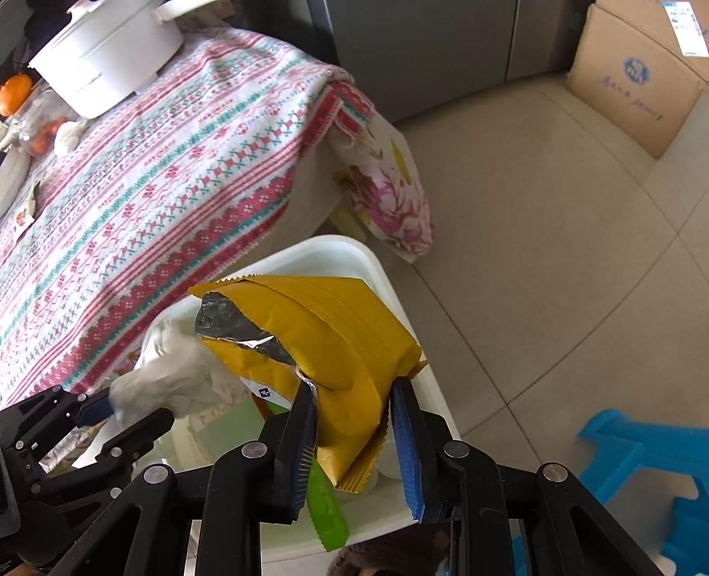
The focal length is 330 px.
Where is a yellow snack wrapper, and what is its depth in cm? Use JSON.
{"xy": [328, 327], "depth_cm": 9.4}
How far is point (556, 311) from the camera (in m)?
0.475
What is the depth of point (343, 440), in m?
0.091
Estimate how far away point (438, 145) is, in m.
0.606
